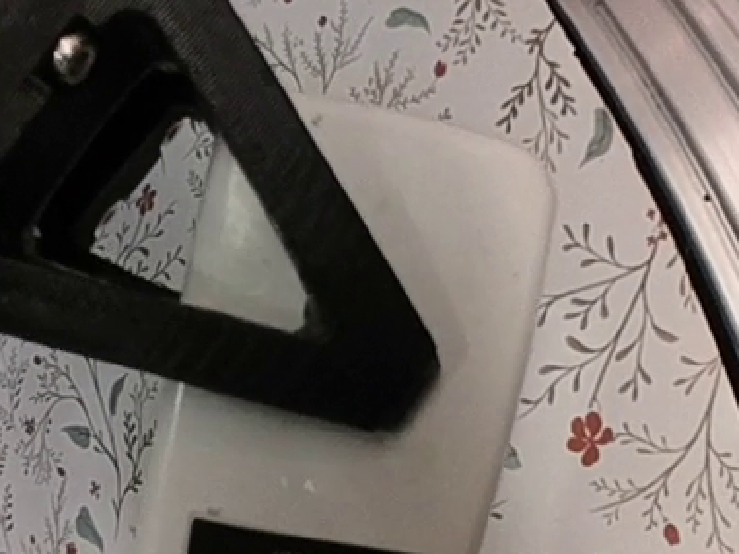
[INFO] the surface at (179, 302) camera depth: 8.6 cm
[INFO] camera-to-surface at (84, 43) distance: 7.4 cm
[INFO] line length the surface at (179, 302) to the surface at (699, 465): 20.6 cm
[INFO] farther one between the surface at (65, 166) and the surface at (699, 465): the surface at (699, 465)
[INFO] farthest of the surface at (407, 387) and the surface at (675, 547): the surface at (675, 547)
